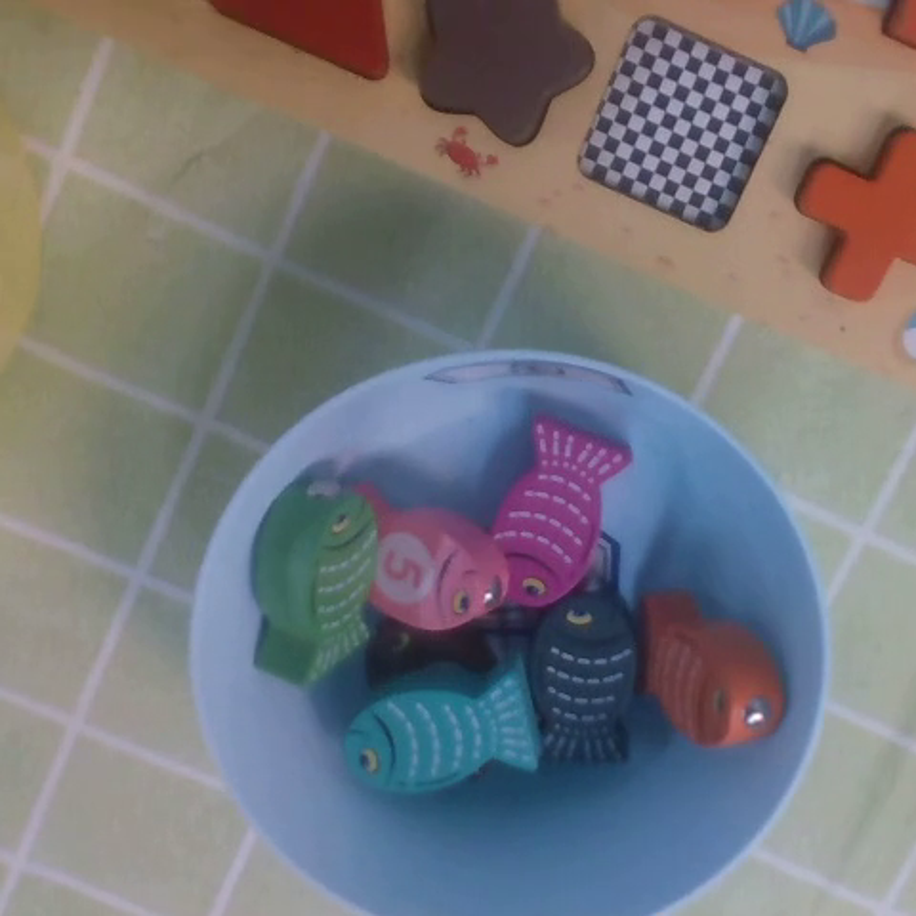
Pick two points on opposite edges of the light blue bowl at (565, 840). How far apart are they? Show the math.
Physical size ~ 11.9 cm
Edge pixels: (193, 633), (825, 633)
Apparent size = 825 - 193 = 632 px
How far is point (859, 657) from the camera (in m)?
0.267
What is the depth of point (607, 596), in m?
0.256
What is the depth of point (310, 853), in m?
0.233
